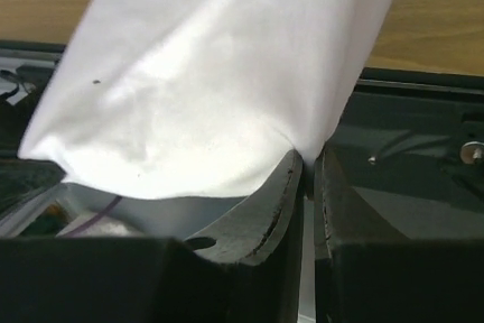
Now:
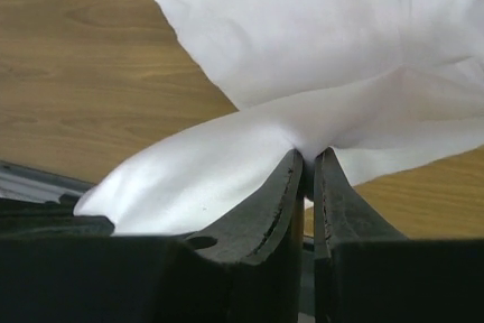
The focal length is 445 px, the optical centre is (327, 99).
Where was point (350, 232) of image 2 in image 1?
on the gripper
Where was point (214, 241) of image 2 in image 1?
on the gripper
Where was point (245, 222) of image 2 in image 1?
on the gripper
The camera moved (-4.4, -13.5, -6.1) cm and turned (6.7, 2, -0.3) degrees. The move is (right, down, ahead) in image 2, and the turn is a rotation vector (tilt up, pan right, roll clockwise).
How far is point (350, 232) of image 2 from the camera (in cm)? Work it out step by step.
Same point in image 1: it moves with the camera, so can't triangulate
Depth by eye ≈ 7.8 cm
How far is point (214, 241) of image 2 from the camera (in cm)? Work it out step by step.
Same point in image 1: it moves with the camera, so can't triangulate
Depth by eye ≈ 7.2 cm
